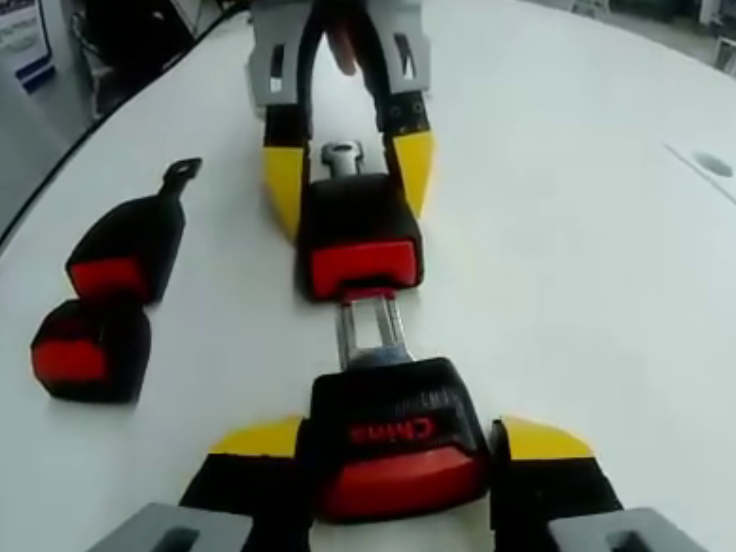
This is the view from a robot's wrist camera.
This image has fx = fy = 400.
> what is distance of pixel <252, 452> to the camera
roughly 87 millimetres
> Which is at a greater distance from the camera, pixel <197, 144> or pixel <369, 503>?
pixel <197, 144>
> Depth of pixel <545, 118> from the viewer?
roughly 306 millimetres
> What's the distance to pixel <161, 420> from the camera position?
roughly 133 millimetres
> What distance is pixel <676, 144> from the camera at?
roughly 271 millimetres
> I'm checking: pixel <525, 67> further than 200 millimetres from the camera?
yes
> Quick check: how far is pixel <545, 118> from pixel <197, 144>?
roughly 308 millimetres
